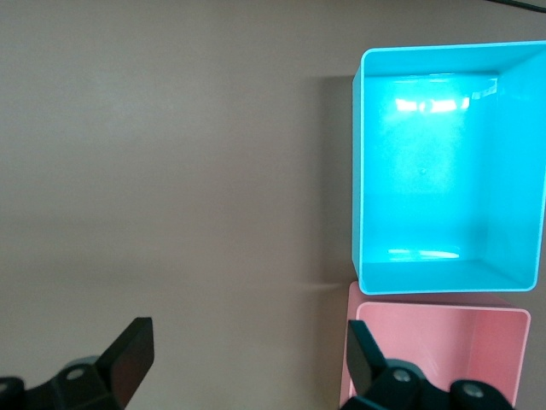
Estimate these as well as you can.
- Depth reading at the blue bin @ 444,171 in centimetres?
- roughly 52.2 cm
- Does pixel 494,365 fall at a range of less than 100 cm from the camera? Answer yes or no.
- yes
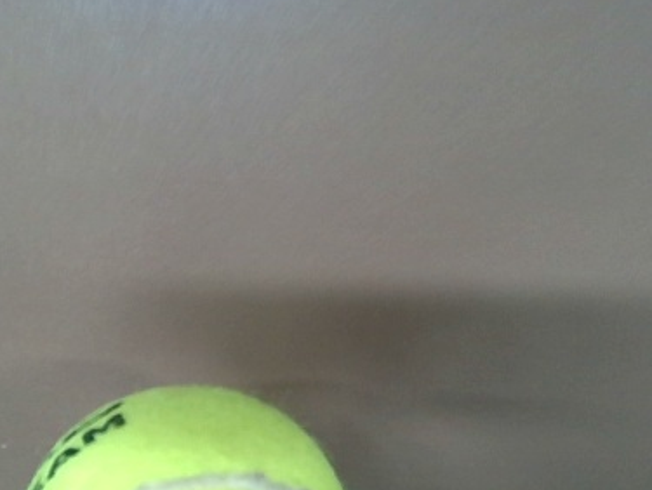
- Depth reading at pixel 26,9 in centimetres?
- roughly 22.9 cm
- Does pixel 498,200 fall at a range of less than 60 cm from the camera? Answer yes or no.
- yes
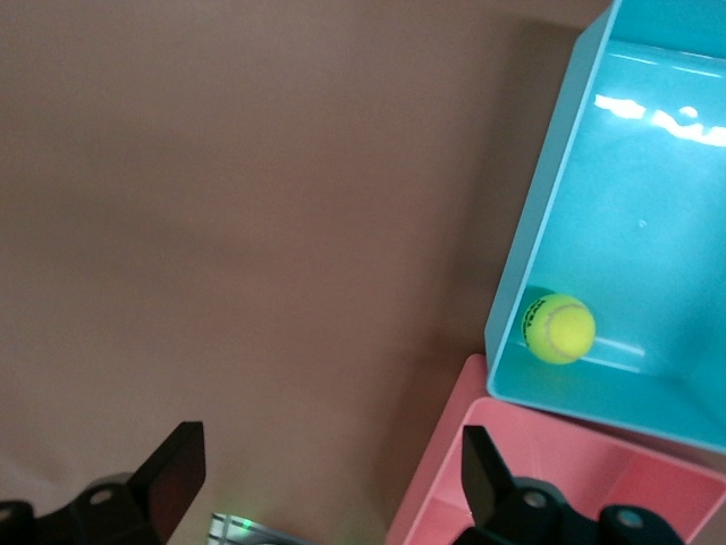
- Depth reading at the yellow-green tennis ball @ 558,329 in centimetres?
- roughly 40.8 cm
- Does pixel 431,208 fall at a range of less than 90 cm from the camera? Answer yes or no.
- yes
